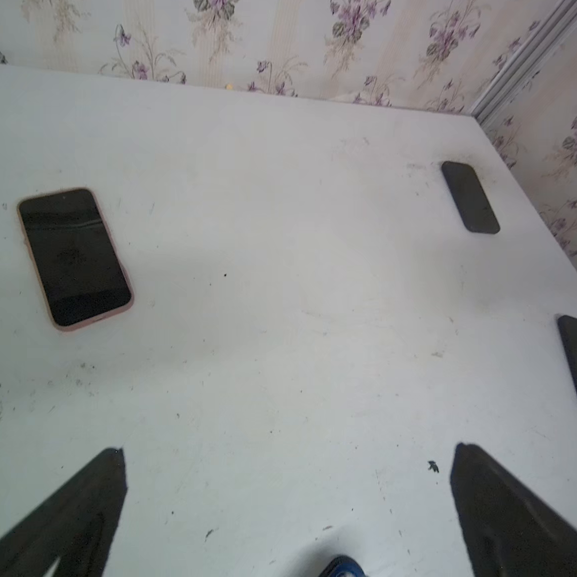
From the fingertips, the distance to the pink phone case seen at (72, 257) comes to 34.4 centimeters.
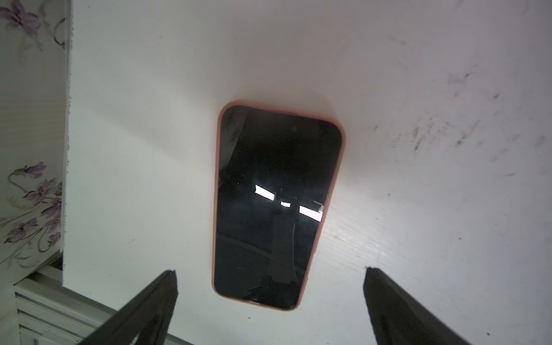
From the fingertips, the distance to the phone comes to 4.8 centimeters.
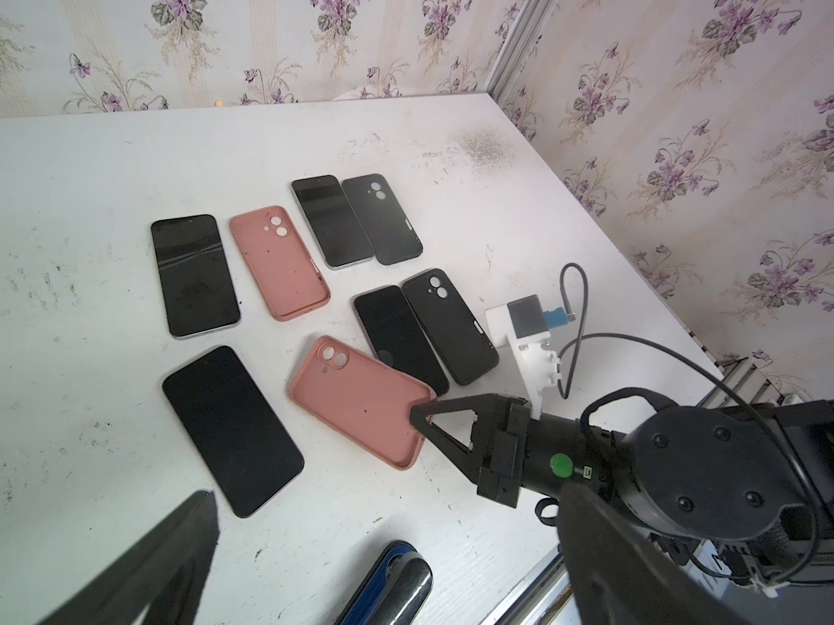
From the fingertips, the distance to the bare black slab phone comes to 29.2 centimeters.
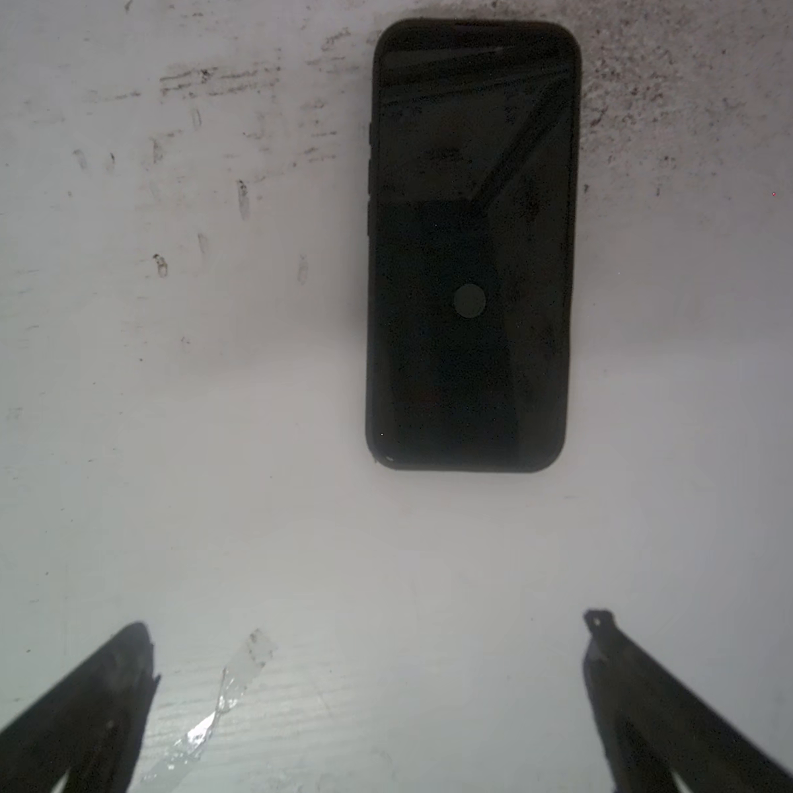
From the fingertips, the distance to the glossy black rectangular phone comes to 12.9 centimeters.
